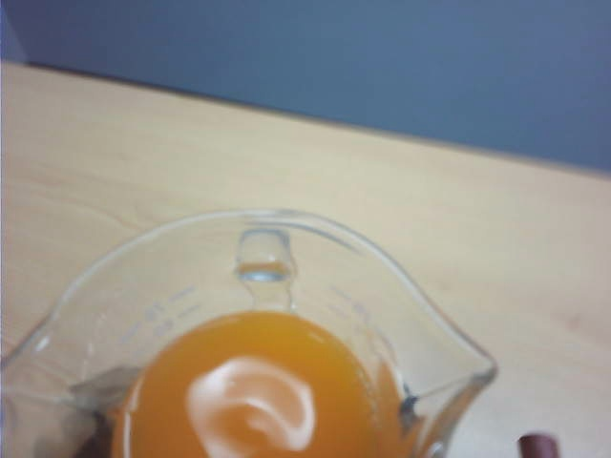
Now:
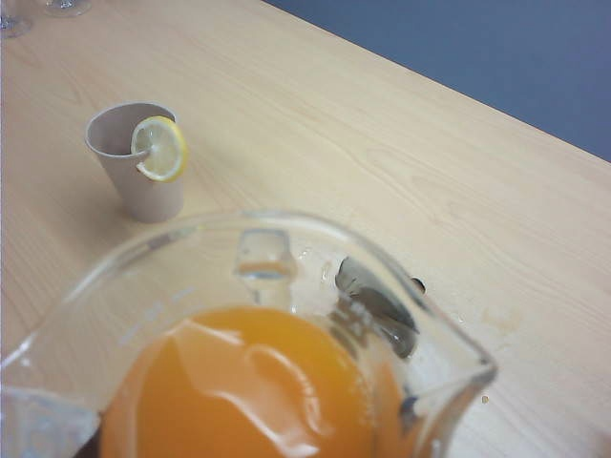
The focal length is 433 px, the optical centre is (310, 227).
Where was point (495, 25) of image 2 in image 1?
[240, 19]
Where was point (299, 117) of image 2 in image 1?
[34, 184]
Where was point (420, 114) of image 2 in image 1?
[195, 137]
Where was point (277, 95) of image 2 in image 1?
[2, 164]
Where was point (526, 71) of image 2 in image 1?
[291, 61]
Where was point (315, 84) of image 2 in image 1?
[56, 136]
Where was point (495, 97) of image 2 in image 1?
[274, 98]
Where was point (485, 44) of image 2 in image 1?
[239, 43]
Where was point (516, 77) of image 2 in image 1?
[285, 71]
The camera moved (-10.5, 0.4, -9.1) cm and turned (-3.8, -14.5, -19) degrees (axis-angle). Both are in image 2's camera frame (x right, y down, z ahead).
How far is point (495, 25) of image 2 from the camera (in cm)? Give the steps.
In image 1: (240, 19)
Lens distortion: small
Without the rotation = (240, 19) rotated by (3.8, 14.5, 19) degrees = (428, -14)
Parallax in x = 428 - 495 = -67 px
Pixels from centre = 428 - 310 = 118 px
Depth = (focal length · move right - pixels from centre · move ahead) / parallax = (433 · (-10.5) - 118 · (-9.1)) / (-67) = (-4546.5 - (-1073.8)) / (-67) = -3472.7 / (-67) = 51.8 cm
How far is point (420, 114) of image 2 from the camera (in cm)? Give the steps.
In image 1: (195, 137)
Lens distortion: small
Without the rotation = (195, 137) rotated by (3.8, 14.5, 19) degrees = (344, 95)
Parallax in x = 344 - 420 = -76 px
Pixels from centre = 344 - 310 = 34 px
Depth = (focal length · move right - pixels from centre · move ahead) / parallax = (433 · (-10.5) - 34 · (-9.1)) / (-76) = (-4546.5 - (-309.4)) / (-76) = -4237.1 / (-76) = 55.8 cm
